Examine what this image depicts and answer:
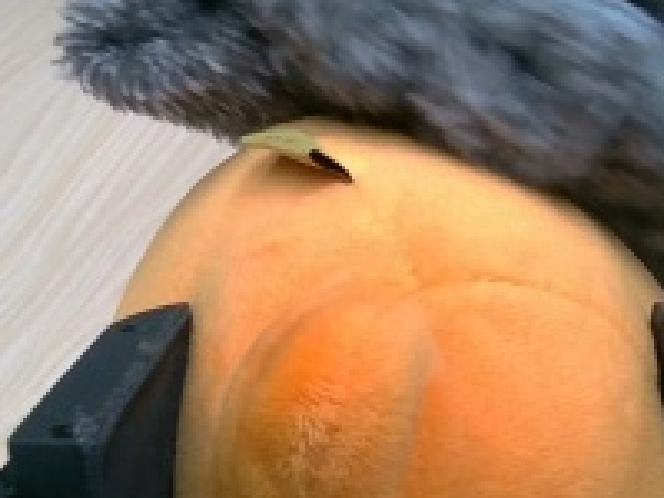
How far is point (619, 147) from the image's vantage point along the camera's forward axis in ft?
0.348

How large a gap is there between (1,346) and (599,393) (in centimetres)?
22.1

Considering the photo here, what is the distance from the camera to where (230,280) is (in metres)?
0.090

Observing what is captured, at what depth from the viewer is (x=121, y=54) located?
0.384 ft

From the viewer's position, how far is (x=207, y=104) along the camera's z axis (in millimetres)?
110

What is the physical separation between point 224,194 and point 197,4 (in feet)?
0.112

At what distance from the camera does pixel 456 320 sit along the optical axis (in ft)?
0.259

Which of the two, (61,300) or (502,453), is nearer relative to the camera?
(502,453)

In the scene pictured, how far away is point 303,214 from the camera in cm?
8.9

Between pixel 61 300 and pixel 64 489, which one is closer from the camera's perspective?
pixel 64 489

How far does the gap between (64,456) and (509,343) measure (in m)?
0.047

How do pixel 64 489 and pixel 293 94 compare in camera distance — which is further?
pixel 293 94

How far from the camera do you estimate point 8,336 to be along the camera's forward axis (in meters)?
0.250

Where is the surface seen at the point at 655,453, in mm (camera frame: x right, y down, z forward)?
(39, 24, 83)

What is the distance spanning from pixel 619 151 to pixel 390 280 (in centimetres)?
4.7

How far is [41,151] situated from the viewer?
13.46 inches

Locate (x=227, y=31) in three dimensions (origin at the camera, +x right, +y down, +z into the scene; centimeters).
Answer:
(-1.6, -3.3, 11.4)

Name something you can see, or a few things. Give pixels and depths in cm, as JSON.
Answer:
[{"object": "orange plush toy", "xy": [433, 456], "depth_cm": 7.3}]
